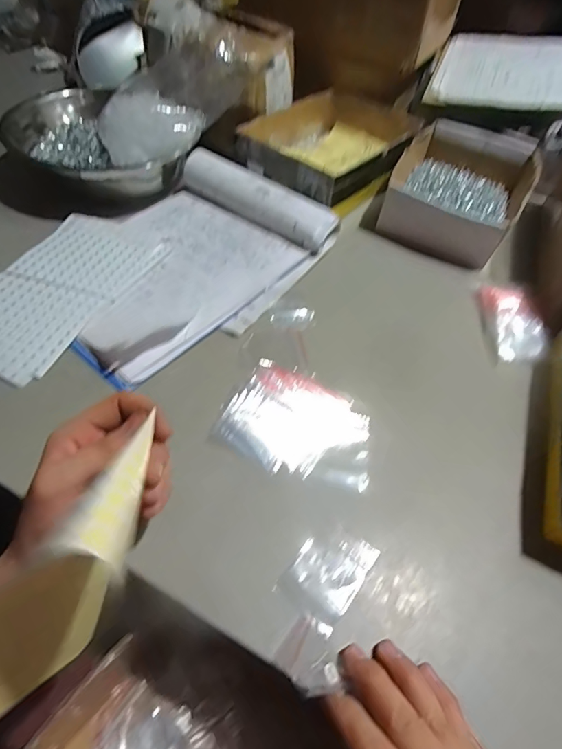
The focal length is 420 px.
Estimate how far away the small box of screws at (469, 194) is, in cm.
59.8
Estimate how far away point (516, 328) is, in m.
0.463
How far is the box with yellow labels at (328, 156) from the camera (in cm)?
62.1
